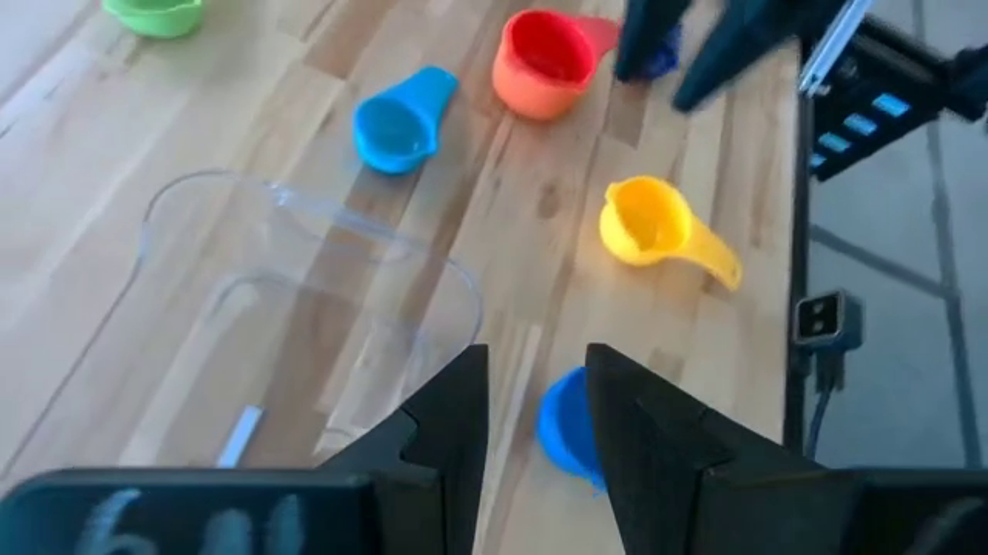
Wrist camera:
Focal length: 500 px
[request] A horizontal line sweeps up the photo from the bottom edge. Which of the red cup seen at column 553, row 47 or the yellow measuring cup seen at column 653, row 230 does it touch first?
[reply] The yellow measuring cup
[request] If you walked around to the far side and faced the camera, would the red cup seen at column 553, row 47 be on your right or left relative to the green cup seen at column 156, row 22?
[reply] Left
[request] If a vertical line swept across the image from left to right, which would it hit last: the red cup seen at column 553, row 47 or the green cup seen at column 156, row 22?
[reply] The red cup
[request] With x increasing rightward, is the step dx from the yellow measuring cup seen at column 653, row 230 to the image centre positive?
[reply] No
